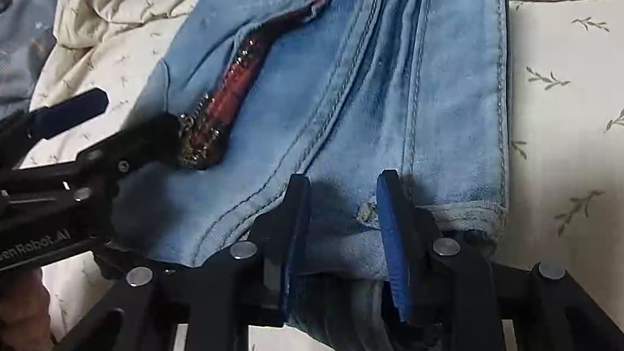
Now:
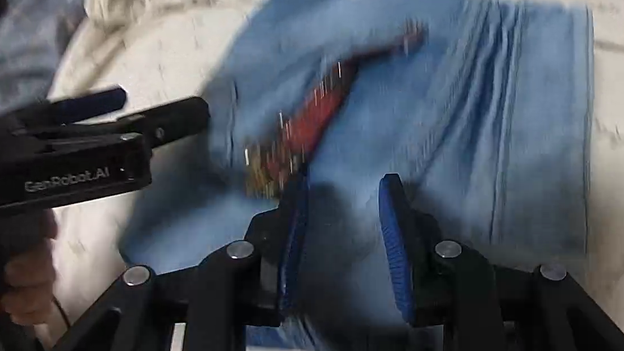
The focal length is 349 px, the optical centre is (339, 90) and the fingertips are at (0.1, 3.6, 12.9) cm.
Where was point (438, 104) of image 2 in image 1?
[346, 61]
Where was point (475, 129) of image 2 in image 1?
[383, 82]
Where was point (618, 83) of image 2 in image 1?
[550, 30]
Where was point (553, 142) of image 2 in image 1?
[467, 88]
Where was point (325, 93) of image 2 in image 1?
[242, 63]
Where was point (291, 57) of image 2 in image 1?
[214, 33]
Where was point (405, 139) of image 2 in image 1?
[315, 100]
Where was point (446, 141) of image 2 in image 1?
[354, 96]
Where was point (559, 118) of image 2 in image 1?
[471, 65]
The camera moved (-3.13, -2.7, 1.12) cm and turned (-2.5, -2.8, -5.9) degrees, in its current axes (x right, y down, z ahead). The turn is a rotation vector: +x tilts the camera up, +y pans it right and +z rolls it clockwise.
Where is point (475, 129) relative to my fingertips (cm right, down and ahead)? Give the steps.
In image 1: (383, 82)
Lens distortion: too large to triangulate
Depth by eye ≈ 13.2 cm
Right of the camera ≈ 5.4 cm
Down from the camera ≈ 1.6 cm
Offset = (right, down, depth) − fingertips = (5.4, 1.6, 13.2) − (0.1, 3.6, 12.9) = (5.3, -2.0, 0.3) cm
Would closing now pinch that exact spot? no
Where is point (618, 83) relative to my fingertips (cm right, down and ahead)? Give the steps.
In image 1: (550, 30)
Lens distortion: too large to triangulate
Depth by eye ≈ 17.0 cm
Right of the camera ≈ 17.8 cm
Down from the camera ≈ -0.5 cm
Offset = (right, down, depth) − fingertips = (17.8, -0.5, 17.0) − (0.1, 3.6, 12.9) = (17.7, -4.1, 4.1) cm
Would closing now pinch that exact spot? no
